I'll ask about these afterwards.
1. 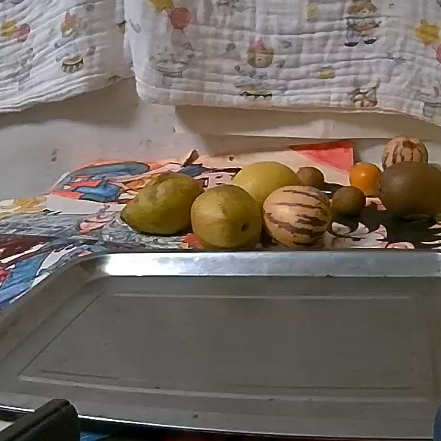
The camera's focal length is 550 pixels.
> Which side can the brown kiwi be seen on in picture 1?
right
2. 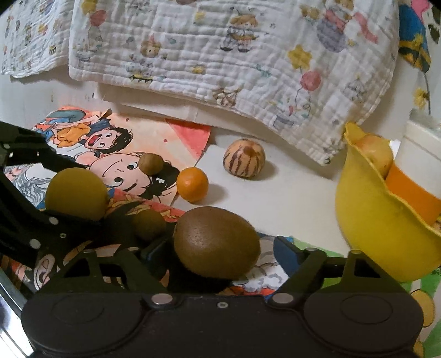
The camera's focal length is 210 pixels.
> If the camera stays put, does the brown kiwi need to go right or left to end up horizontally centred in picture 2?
right
